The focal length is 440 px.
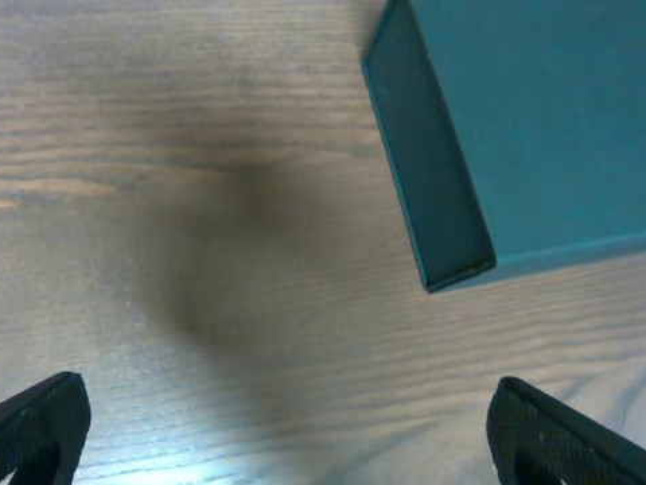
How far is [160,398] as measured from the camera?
243 mm

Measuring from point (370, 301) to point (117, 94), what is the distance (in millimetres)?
222

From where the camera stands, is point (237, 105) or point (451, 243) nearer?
point (451, 243)

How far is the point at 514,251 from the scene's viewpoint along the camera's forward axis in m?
0.226

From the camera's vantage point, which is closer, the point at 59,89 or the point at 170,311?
the point at 170,311

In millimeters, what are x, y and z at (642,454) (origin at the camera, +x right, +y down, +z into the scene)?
(45, 30, 66)

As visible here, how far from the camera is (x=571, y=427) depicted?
74 millimetres

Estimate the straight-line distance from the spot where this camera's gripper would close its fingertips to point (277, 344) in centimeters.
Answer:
17.5

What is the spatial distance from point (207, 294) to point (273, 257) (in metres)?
0.048

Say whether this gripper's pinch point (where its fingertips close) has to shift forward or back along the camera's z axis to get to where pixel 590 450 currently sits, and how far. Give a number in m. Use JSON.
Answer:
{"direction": "back", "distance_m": 0.026}

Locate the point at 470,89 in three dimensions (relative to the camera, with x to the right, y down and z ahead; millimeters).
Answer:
(81, -85, 249)

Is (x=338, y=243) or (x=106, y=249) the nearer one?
(x=106, y=249)

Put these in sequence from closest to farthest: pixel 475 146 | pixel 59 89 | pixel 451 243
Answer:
pixel 475 146
pixel 451 243
pixel 59 89

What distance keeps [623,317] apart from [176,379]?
0.310 meters

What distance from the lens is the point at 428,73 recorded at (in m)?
0.254

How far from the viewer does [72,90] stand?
0.927 feet

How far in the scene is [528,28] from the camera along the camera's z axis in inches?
10.69

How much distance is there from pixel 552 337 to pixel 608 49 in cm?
18.6

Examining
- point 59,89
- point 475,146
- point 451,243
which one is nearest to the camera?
point 475,146

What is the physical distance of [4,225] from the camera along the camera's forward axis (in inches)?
9.80

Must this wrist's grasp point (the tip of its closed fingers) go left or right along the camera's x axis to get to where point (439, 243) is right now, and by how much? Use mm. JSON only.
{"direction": "right", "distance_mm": 79}

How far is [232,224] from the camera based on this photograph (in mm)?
282

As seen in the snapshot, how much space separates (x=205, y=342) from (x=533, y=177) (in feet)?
0.675

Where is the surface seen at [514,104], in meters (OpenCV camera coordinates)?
(0.106, -0.077, 0.253)

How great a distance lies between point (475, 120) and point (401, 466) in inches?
8.01

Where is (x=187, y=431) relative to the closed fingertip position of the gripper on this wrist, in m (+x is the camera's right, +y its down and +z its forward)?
(-0.068, 0.073, 0.146)

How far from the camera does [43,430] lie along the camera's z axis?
75 millimetres
